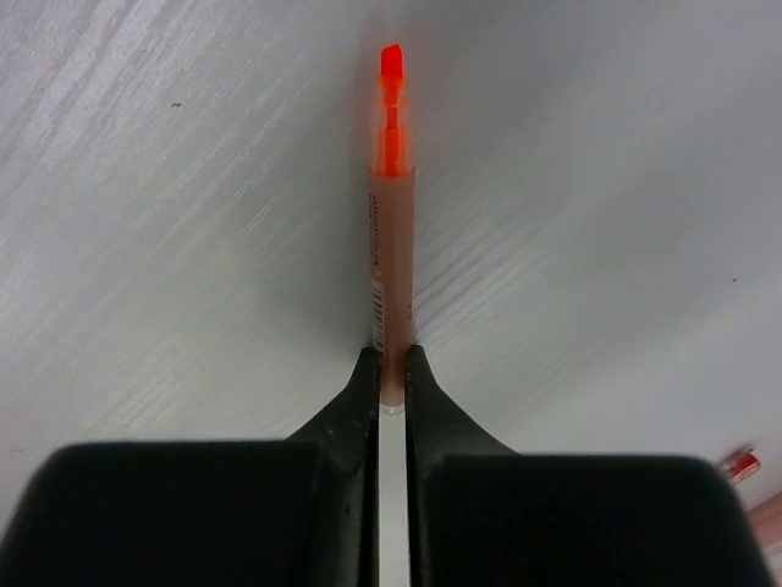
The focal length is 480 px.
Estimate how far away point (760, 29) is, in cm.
11.4
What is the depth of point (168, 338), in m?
0.14
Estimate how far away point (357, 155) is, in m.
0.11
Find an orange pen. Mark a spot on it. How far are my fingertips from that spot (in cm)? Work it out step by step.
Where the fingertips would meet: pixel (392, 356), depth ≈ 14.9 cm
Orange pen: pixel (392, 176), depth ≈ 11.4 cm
Ahead = object depth − fingertip depth = 11.4 − 14.9 = -3.5 cm
Right of the fingertips ≈ 0.1 cm
Down from the fingertips ≈ -4.7 cm
Total distance = √(ahead² + right² + down²) = √((-3.5)² + 0.1² + (-4.7)²) = 5.9 cm
